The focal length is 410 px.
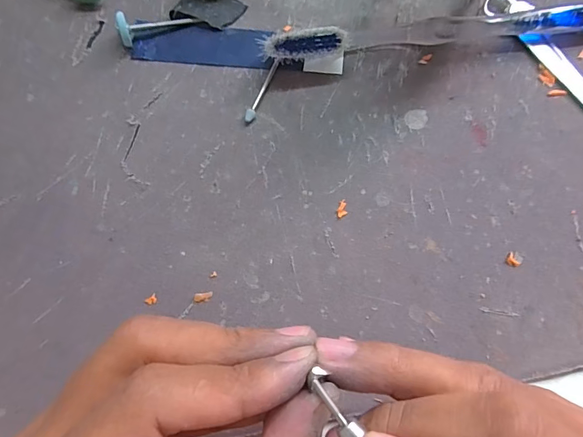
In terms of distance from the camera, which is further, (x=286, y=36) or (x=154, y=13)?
(x=154, y=13)

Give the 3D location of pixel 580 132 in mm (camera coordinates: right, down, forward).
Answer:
(139, -41, 197)

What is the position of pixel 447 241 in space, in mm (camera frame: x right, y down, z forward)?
(71, 10, 184)

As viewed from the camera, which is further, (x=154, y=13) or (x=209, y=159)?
(x=154, y=13)

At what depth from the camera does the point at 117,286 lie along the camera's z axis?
0.582 ft

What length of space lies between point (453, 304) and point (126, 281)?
0.143 meters

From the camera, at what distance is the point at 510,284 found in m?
0.179

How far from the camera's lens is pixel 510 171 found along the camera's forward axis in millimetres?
192

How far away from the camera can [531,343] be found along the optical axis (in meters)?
0.173

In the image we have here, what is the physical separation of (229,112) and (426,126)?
0.094 meters

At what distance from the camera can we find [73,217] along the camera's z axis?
0.185 m

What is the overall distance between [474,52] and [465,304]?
0.413 feet

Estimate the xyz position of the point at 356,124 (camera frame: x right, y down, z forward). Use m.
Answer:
(0.031, -0.044, 0.198)

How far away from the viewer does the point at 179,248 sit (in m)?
0.182

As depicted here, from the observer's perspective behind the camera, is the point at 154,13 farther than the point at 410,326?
Yes

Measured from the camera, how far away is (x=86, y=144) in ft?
0.637

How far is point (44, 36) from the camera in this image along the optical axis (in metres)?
0.208

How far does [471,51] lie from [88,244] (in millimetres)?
205

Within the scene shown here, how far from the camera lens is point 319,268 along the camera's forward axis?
180mm

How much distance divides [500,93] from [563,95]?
0.030 metres

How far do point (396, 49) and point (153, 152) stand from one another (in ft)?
0.424
